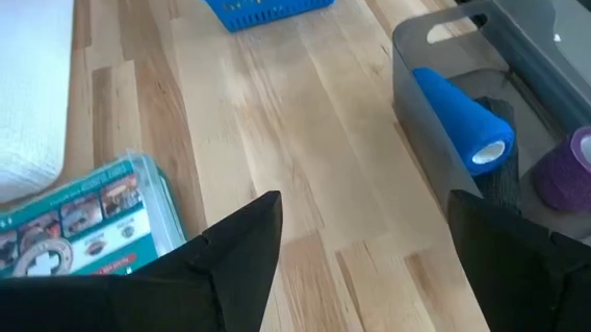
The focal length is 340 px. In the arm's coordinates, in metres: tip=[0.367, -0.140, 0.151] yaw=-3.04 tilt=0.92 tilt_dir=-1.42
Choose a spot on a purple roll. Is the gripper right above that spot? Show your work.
Purple roll: pixel (588, 169)
Where the gripper would land: (369, 289)
Offset right in the picture ≈ 0.148 m
Offset up in the picture ≈ 0.065 m
Picture right, in the arm's axes = (cos(yaw), sin(yaw)) = (cos(-3.04), sin(-3.04)) = (-0.995, -0.101)
Picture up, in the arm's axes = (-sin(yaw), cos(yaw)) = (0.101, -0.995)
Move = offset right * picture right + offset up * picture up = 0.148 * (-0.995, -0.101) + 0.065 * (0.101, -0.995) = (-0.141, -0.080) m
New position = tip + move = (0.367, -0.140) + (-0.141, -0.080) = (0.226, -0.220) m
Distance to move = sqrt((-0.141)^2 + (-0.080)^2) = 0.162 m
Lined up (within 0.02 m)? 0.162 >= 0.02, so no
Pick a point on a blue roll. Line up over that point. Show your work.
Blue roll: pixel (460, 121)
Where the gripper would land: (369, 289)
Offset right in the picture ≈ 0.065 m
Offset up in the picture ≈ 0.096 m
Picture right, in the arm's axes = (cos(yaw), sin(yaw)) = (cos(-3.04), sin(-3.04)) = (-0.995, -0.101)
Picture up, in the arm's axes = (-sin(yaw), cos(yaw)) = (0.101, -0.995)
Move = offset right * picture right + offset up * picture up = 0.065 * (-0.995, -0.101) + 0.096 * (0.101, -0.995) = (-0.055, -0.102) m
New position = tip + move = (0.367, -0.140) + (-0.055, -0.102) = (0.312, -0.242) m
Distance to move = sqrt((-0.055)^2 + (-0.102)^2) = 0.116 m
Lined up to begin with (within 0.02 m)? 0.116 >= 0.02, so no
